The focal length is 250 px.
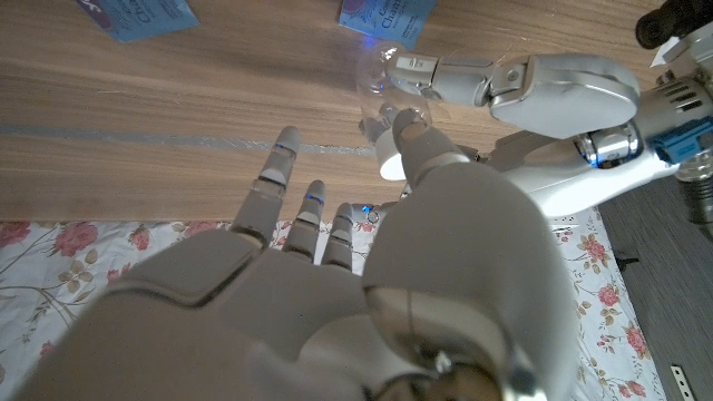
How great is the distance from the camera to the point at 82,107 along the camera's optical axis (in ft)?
0.849

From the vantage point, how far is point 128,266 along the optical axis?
47.1 centimetres

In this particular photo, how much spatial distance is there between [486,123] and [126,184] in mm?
550

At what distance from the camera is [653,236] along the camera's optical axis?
145.0cm

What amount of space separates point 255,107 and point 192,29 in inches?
3.38

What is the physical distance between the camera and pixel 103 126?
28.3cm

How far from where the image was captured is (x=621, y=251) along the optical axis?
152.6cm

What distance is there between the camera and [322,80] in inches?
10.53

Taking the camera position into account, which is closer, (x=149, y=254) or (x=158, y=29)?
(x=158, y=29)

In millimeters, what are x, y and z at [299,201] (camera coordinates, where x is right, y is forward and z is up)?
(-124, 496, 15)

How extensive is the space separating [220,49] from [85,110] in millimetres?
172

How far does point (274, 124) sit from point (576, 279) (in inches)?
37.49

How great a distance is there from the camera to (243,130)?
316 millimetres

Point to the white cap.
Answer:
(390,164)

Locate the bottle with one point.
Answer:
[379,68]

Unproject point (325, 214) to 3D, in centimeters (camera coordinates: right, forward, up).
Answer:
(-8.0, 56.9, -1.1)

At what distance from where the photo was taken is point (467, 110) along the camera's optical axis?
334 mm

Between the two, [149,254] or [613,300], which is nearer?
[149,254]

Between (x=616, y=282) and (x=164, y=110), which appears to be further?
(x=616, y=282)
